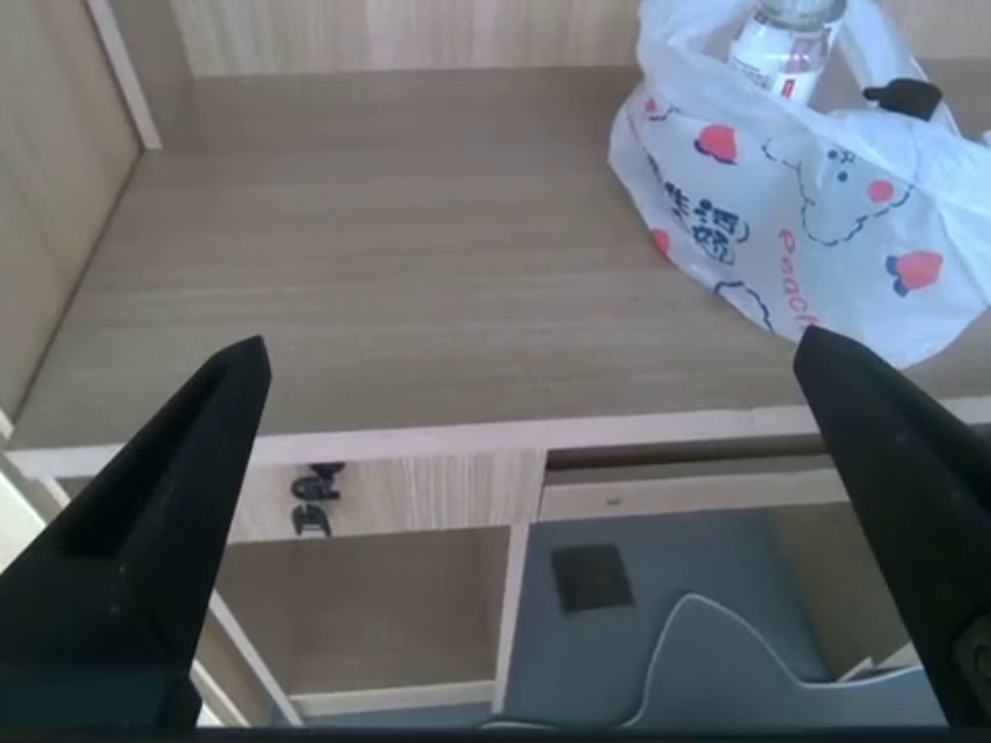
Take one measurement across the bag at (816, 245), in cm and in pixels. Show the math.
Real size: about 13.7 cm
Edges: (771, 329), (890, 111)
Size in the image = sqrt((890 - 771)^2 + (329 - 111)^2) = 248 px
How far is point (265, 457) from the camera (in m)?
0.38
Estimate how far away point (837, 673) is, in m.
0.90
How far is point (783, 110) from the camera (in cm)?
33.1
